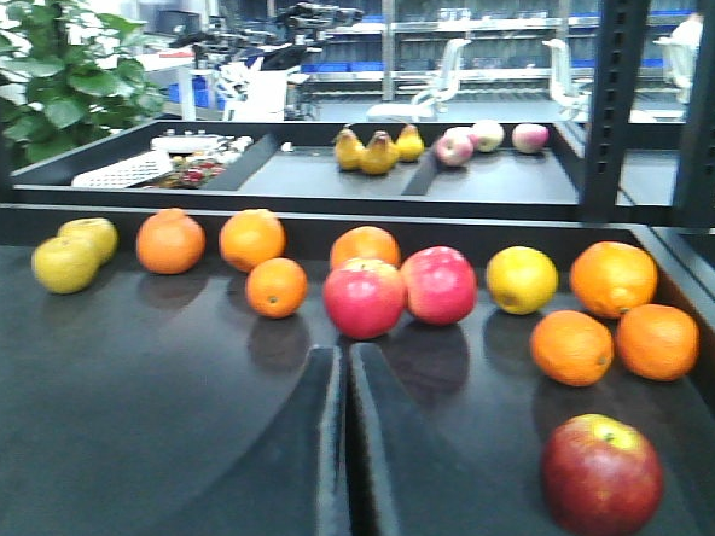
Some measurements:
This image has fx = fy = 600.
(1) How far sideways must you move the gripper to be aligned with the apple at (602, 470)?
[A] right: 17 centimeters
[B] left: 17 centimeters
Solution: [A]
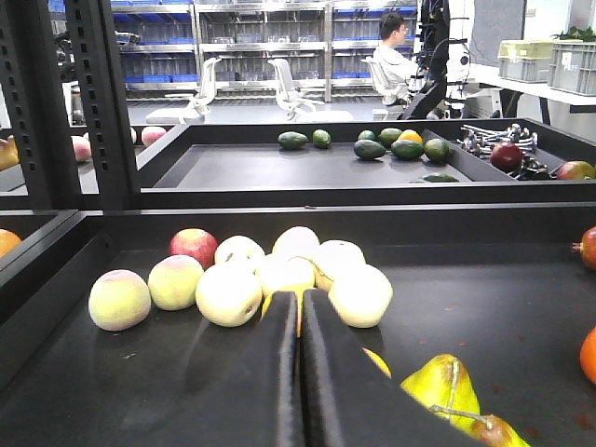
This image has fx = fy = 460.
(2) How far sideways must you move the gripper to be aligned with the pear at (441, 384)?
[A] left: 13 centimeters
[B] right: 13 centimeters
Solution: [B]
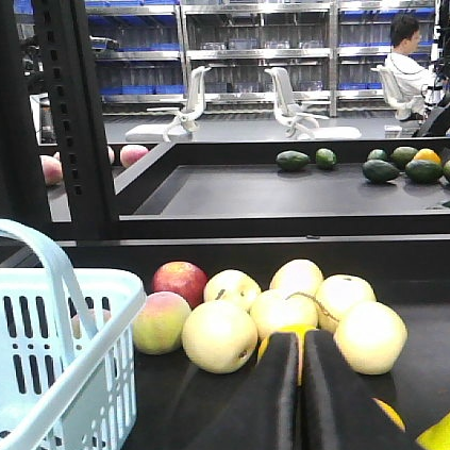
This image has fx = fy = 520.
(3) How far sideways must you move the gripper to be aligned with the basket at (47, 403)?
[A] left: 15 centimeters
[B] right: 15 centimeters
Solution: [A]
